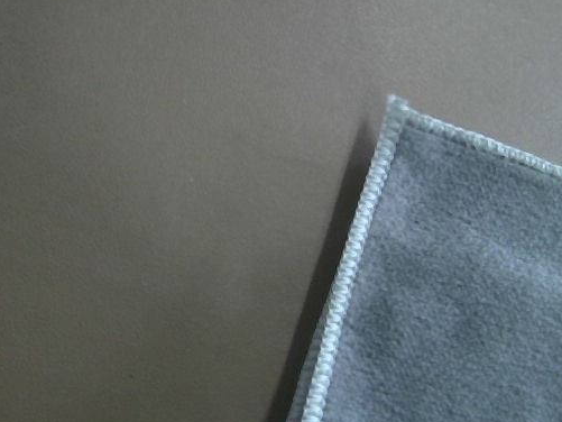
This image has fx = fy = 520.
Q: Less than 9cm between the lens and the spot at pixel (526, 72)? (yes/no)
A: No
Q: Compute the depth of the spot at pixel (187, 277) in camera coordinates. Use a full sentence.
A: The spot at pixel (187, 277) is at a depth of 15.8cm.
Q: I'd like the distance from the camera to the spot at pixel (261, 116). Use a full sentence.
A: The scene depth at the spot at pixel (261, 116) is 16.6cm.
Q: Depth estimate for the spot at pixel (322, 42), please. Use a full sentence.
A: The distance between the camera and the spot at pixel (322, 42) comes out to 17.2cm.
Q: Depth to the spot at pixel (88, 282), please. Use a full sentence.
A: The spot at pixel (88, 282) lies at roughly 15.2cm from the camera.
